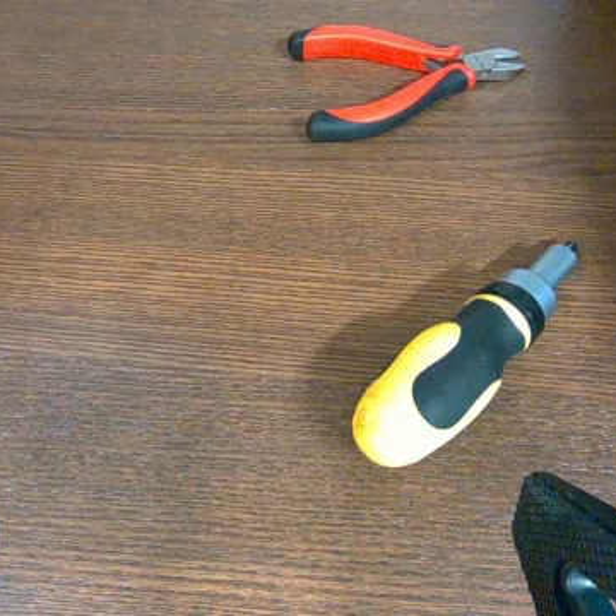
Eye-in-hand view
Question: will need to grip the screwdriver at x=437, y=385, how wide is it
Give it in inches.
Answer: approx. 0.9 inches

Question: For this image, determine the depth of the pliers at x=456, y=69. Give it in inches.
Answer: approx. 9.9 inches

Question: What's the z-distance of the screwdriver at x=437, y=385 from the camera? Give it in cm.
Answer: approx. 16.3 centimetres

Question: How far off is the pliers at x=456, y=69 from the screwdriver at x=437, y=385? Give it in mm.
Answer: approx. 164 millimetres

